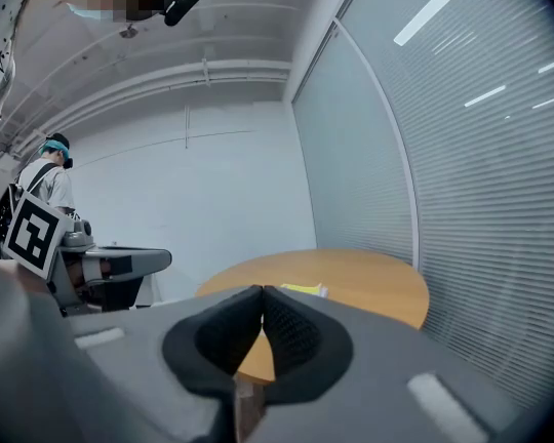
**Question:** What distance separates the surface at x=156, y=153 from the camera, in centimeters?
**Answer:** 153.8 cm.

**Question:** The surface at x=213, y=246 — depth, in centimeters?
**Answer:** 168.9 cm.

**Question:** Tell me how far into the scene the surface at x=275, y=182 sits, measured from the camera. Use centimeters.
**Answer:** 185.4 cm.

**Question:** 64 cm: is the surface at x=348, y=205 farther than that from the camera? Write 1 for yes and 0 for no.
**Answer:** 1

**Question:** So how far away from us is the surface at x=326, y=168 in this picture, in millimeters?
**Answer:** 1314 mm.

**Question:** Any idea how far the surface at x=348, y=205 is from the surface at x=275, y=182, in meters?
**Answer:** 0.987 m.

